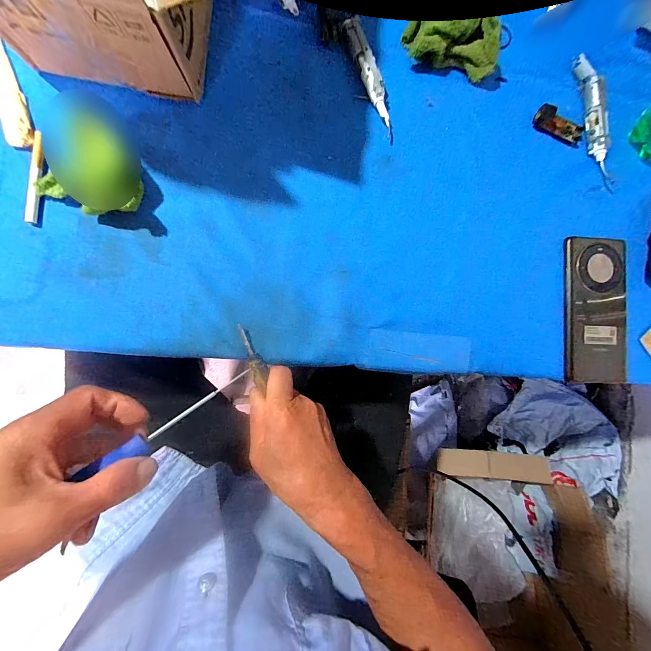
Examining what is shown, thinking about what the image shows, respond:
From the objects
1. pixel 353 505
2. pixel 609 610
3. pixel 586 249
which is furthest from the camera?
pixel 609 610

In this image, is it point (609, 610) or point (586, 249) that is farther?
point (609, 610)

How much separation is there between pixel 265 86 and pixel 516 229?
311 millimetres

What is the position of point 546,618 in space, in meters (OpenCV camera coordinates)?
(0.546, 0.724, 0.760)

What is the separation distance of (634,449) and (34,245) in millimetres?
1224

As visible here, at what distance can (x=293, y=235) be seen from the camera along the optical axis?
1.028ft

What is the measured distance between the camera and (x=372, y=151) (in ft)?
1.071

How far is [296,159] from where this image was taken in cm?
32.1

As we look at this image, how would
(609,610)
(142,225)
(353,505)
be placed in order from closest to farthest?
(353,505) → (142,225) → (609,610)

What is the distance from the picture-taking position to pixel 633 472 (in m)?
0.802

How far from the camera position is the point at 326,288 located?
314 millimetres

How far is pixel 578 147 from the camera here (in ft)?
1.173

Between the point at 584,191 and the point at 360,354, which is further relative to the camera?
the point at 584,191

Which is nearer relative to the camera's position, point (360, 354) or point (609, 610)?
point (360, 354)

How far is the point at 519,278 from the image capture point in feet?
1.131

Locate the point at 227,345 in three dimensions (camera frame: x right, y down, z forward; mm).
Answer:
(-96, 19, 303)

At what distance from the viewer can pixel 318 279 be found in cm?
31.4

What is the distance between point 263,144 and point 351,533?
1.235 feet

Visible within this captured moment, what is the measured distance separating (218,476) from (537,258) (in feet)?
1.418

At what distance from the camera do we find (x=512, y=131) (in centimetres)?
34.9

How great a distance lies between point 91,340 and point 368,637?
356 mm

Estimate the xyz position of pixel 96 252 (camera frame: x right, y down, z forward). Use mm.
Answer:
(-218, -69, 293)

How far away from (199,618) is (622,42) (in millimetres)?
728
